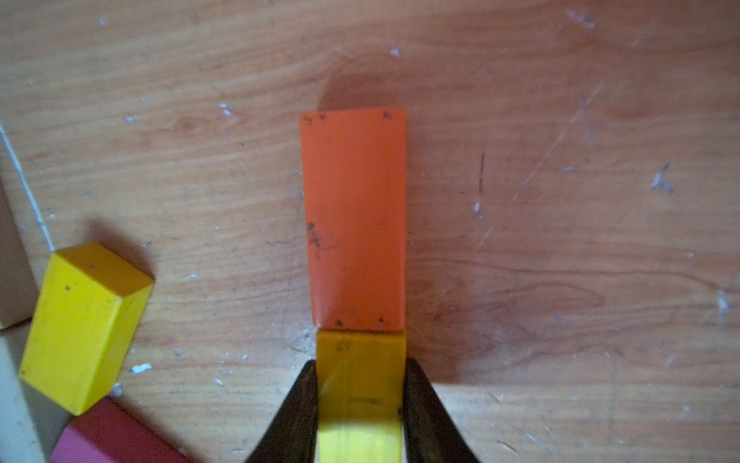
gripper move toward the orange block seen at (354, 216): left by 0.3 cm, up by 5.7 cm, forward by 0.4 cm
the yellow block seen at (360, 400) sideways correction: left by 0.1 cm
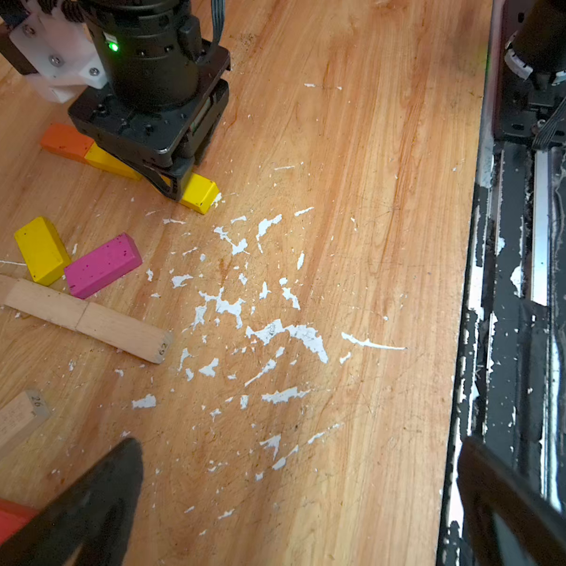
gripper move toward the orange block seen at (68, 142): left by 24.3 cm, up by 5.3 cm, forward by 29.4 cm
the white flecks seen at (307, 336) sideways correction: right by 0.7 cm
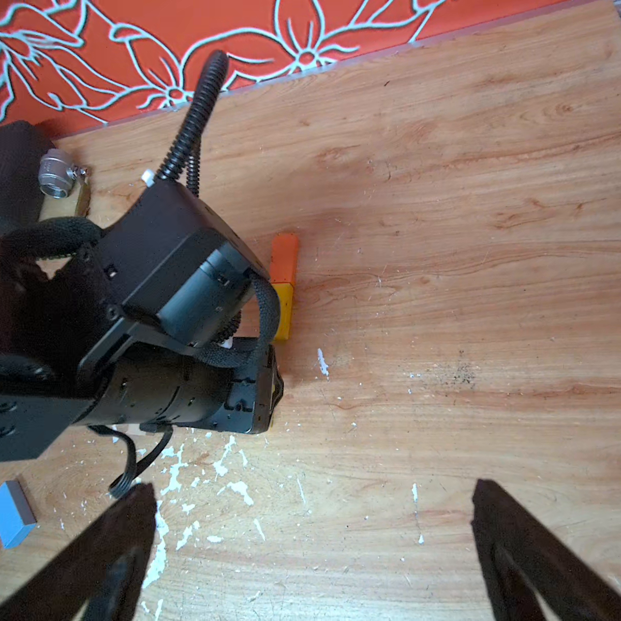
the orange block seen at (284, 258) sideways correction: left by 3.9 cm
